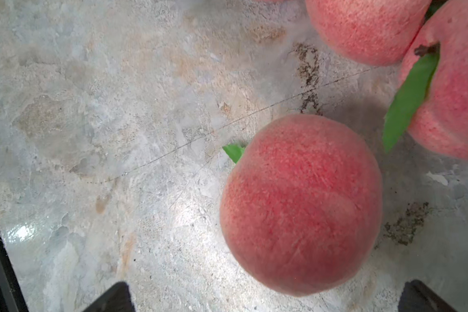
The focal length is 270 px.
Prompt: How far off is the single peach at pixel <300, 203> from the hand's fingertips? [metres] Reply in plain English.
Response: Right now, the single peach at pixel <300, 203> is 0.033 m from the gripper tips.

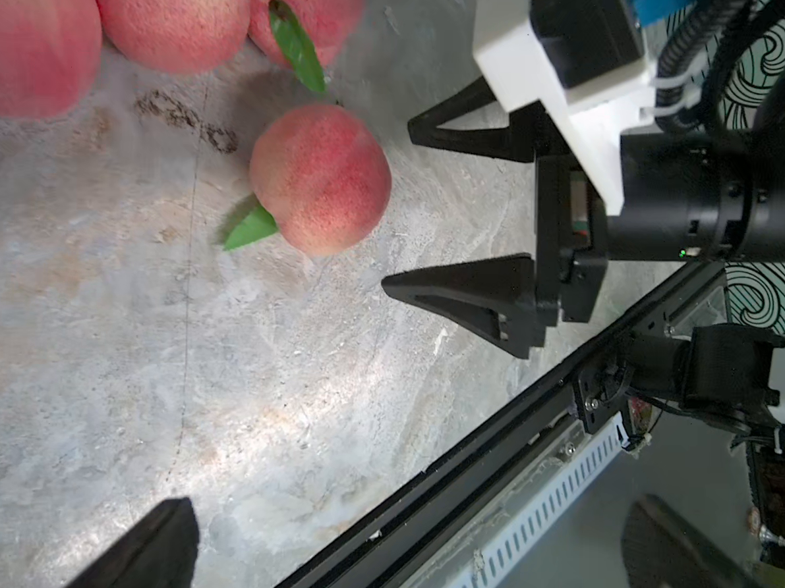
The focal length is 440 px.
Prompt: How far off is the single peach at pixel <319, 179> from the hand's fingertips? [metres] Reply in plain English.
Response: Right now, the single peach at pixel <319, 179> is 0.173 m from the gripper tips.

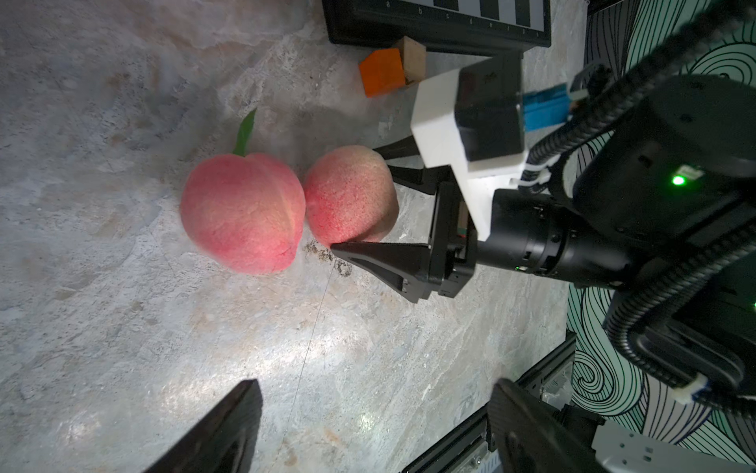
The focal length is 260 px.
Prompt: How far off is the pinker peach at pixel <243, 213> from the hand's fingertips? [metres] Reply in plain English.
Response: Right now, the pinker peach at pixel <243, 213> is 0.116 m from the gripper tips.

